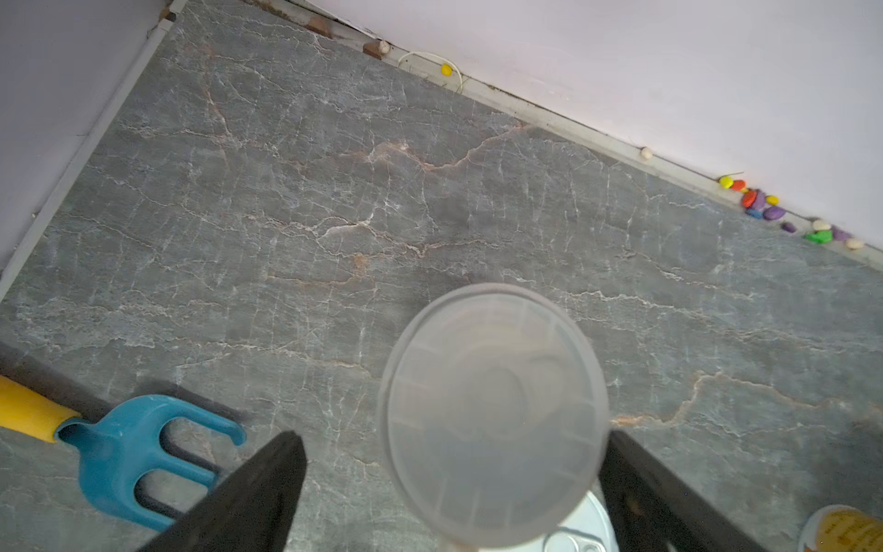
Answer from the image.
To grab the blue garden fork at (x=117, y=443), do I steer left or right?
Left.

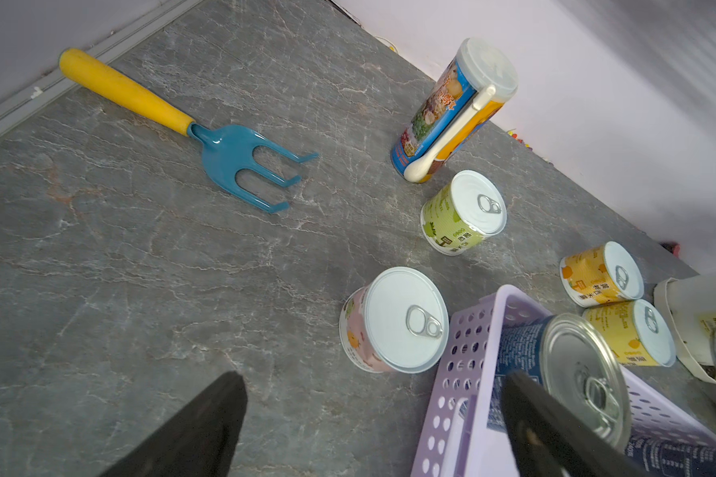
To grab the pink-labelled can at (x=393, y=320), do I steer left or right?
Right.

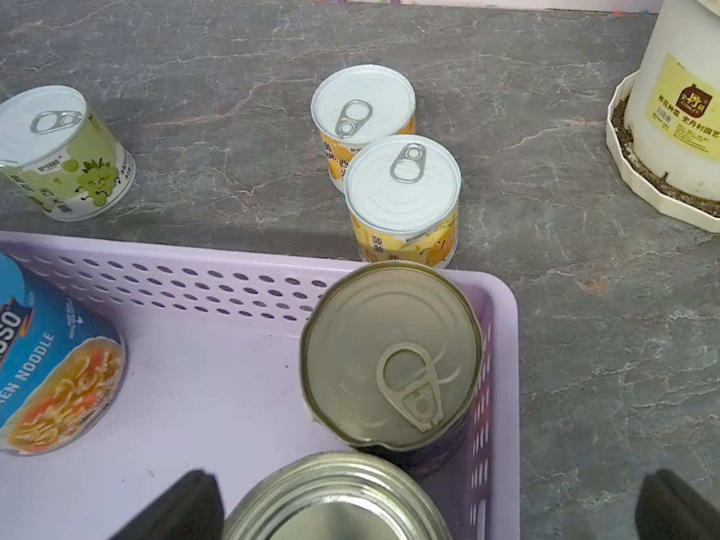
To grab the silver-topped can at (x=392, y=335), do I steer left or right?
Left.

